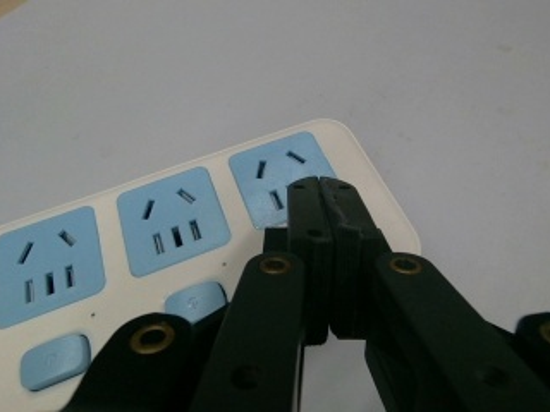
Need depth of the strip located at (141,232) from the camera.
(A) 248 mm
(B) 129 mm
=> (B)
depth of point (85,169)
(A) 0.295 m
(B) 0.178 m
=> (B)
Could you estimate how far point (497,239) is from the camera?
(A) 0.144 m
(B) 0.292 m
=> (A)
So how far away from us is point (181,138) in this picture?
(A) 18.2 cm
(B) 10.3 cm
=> (A)
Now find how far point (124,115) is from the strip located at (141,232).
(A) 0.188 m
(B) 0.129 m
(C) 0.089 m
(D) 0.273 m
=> (C)
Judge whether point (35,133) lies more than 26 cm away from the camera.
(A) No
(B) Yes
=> (A)
